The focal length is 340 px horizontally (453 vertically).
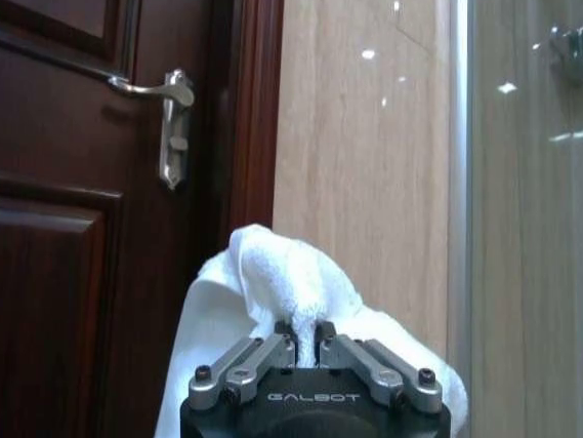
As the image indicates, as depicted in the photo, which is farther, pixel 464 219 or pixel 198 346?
pixel 464 219

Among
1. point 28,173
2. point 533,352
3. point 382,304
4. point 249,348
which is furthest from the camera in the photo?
point 533,352

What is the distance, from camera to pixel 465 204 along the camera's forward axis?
0.801 meters

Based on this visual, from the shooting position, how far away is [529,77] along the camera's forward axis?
113.0 cm

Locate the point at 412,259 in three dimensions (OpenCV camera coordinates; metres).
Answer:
(0.261, 0.065, 0.727)

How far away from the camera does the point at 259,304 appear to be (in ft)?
0.727

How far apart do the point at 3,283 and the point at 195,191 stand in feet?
0.897

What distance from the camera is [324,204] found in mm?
597

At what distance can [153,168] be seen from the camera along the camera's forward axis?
0.538 metres

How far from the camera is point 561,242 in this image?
4.041 ft

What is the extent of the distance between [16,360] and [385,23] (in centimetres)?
77.9

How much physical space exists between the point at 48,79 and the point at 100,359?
31.0 centimetres

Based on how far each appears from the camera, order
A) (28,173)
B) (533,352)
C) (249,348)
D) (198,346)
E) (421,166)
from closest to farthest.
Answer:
1. (249,348)
2. (198,346)
3. (28,173)
4. (421,166)
5. (533,352)

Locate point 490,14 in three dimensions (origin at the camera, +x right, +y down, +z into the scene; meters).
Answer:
(0.550, -0.424, 0.927)

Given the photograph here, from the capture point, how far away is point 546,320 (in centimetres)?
114.1

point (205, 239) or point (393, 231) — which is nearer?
point (205, 239)

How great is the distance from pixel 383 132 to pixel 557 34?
106.6 centimetres

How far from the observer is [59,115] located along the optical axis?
0.463 metres

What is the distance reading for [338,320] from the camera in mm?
226

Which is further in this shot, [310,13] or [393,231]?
[393,231]

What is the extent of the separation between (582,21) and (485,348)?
1.127 metres

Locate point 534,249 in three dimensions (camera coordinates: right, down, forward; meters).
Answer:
(0.799, 0.076, 1.104)

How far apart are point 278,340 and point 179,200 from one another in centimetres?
43.2
